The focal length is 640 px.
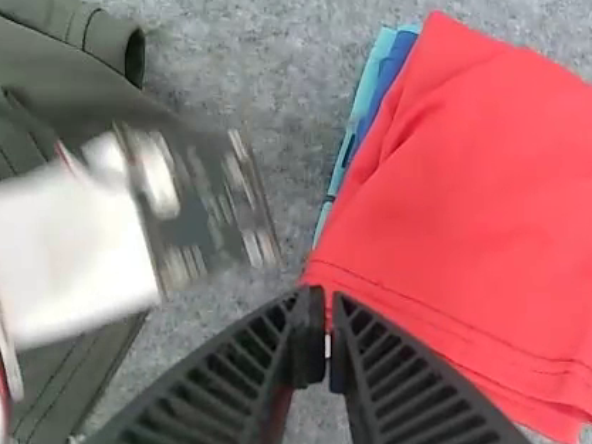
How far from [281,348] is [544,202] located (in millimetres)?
214

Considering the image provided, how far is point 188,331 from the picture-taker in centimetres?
30.8

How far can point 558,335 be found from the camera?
0.275 m

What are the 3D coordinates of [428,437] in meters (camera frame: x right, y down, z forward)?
(0.018, 0.030, 0.089)

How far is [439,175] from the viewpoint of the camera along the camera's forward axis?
11.23 inches

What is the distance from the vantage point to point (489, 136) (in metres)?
0.289

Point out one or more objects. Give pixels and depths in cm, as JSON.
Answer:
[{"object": "blue shirt", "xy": [376, 73], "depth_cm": 33.4}, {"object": "red shirt", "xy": [511, 216], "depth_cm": 28.7}]

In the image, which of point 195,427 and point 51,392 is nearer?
point 195,427

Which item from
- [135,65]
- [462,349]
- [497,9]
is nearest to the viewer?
[462,349]

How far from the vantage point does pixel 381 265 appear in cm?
27.5

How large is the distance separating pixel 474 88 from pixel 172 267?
0.187 meters

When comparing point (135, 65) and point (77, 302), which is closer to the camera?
point (77, 302)

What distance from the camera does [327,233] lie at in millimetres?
280

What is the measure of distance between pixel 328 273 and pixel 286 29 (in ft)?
0.473

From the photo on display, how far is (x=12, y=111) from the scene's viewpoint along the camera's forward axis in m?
0.262

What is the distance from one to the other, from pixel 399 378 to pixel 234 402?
0.027 meters

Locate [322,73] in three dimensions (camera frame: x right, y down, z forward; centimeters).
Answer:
(1.4, -8.1, 34.3)

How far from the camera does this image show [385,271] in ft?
0.901
